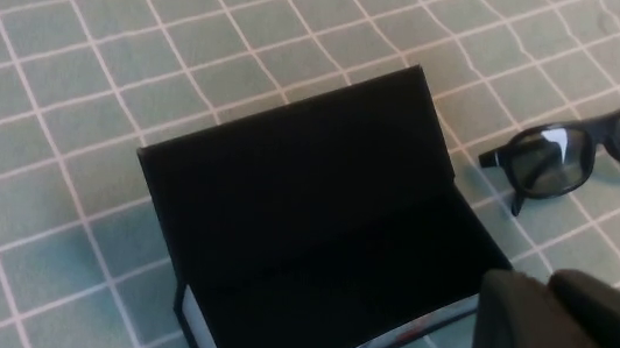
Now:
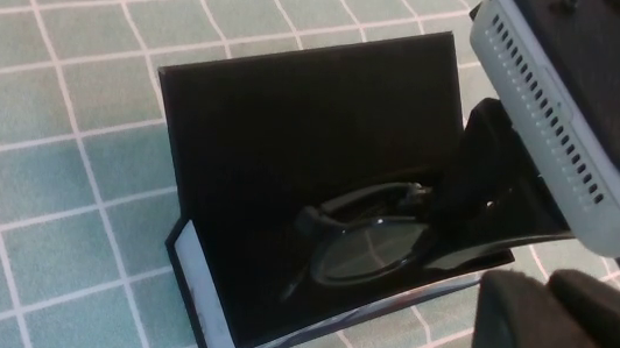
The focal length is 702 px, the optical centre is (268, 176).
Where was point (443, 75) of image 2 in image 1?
[414, 108]
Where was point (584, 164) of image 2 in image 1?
moved
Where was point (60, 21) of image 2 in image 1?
[60, 119]
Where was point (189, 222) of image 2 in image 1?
[187, 287]
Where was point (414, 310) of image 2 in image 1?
[427, 340]
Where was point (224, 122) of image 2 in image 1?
[203, 189]
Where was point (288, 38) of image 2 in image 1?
[273, 96]
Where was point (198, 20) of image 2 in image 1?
[187, 94]
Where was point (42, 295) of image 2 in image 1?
out of view
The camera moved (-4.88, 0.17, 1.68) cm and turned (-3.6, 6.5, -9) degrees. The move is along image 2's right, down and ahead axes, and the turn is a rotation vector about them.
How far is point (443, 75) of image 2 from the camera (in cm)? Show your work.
Same point in image 1: (414, 108)
Lens distortion: small
Corrected for the turn = (414, 108) rotated by (3.6, -6.5, 9) degrees = (346, 82)
Shift in x = 346 - 443 = -97 px
Pixels from centre = 346 - 268 = 78 px
Depth = (focal length × move right - pixels from centre × move ahead) / shift = (702 × (-4.88) - 78 × 1.68) / (-97) = (-3425.76 - 131.04) / (-97) = -3556.8 / (-97) = 36.7 cm
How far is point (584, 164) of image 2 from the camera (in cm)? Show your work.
Same point in image 1: it moved, so can't triangulate
Estimated depth ≈ 17.7 cm
